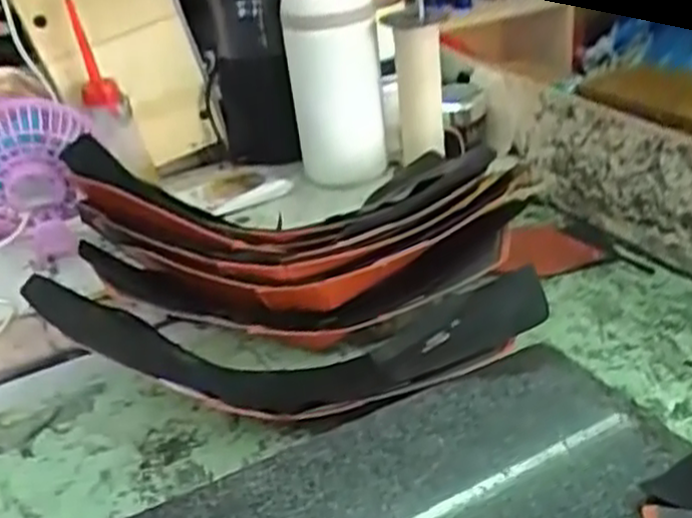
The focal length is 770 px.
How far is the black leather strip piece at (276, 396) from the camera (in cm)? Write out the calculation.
Opposite edges: (33, 309), (548, 302)
Actual span ≈ 33.5 cm
Span in the image = √((548 − 33)² + (309 − 302)²) = 515 px
Distance = focal length × actual span / span in the image = 770 × 33.5 / 515 = 50.1 cm
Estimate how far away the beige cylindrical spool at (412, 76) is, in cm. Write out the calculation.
Opposite edges: (408, 5), (429, 151)
Actual span ≈ 13.4 cm
Span in the image = √((429 − 408)² + (151 − 5)²) = 148 px
Distance = focal length × actual span / span in the image = 770 × 13.4 / 148 = 69.7 cm
